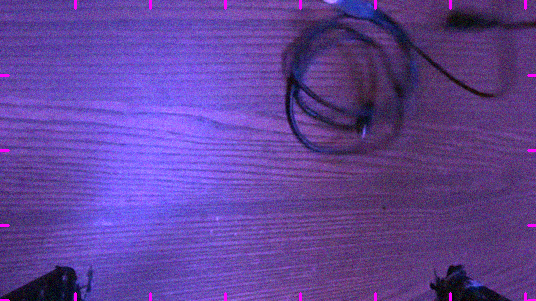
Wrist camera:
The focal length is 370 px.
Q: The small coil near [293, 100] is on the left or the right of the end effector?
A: Right.
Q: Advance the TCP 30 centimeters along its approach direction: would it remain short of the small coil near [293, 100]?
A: No.
